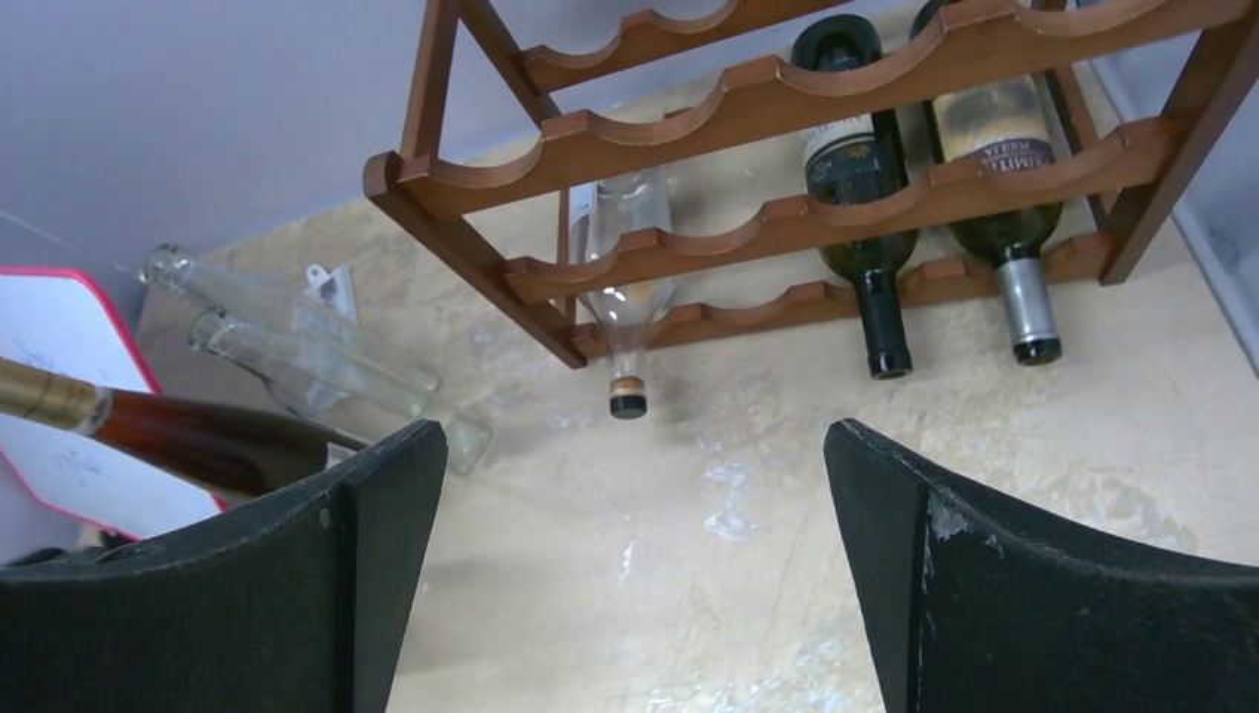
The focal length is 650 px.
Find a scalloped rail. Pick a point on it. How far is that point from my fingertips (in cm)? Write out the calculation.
Where the fingertips would meet: pixel (634, 433), depth ≈ 15.0 cm
Scalloped rail: pixel (959, 192), depth ≈ 36.6 cm
Ahead = object depth - fingertip depth = 36.6 - 15.0 = 21.6 cm
Right of the fingertips ≈ 18.3 cm
Down from the fingertips ≈ -11.5 cm
Total distance = sqrt(ahead^2 + right^2 + down^2) = sqrt(21.6^2 + 18.3^2 + (-11.5)^2) = 30.6 cm
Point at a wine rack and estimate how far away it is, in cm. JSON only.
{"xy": [989, 40], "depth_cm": 27.2}
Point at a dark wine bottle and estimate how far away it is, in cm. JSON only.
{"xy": [854, 155], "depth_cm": 46.8}
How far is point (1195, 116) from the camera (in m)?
0.310
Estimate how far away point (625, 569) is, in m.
0.499
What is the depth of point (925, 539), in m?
0.100
